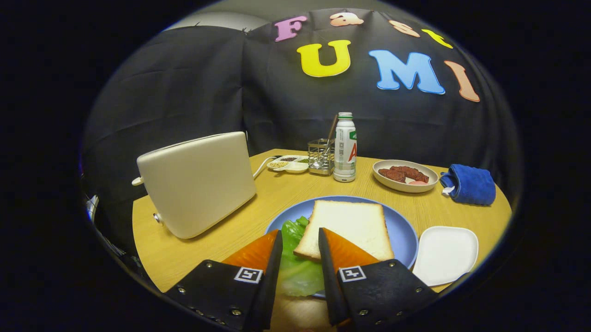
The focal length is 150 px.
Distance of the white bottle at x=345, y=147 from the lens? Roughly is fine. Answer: 35 cm
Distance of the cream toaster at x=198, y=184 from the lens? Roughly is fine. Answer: 19 cm
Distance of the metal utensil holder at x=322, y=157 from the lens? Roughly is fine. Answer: 45 cm
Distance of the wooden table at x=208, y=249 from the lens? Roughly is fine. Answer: 17 cm
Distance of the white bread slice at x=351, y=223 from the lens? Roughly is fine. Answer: 16 cm
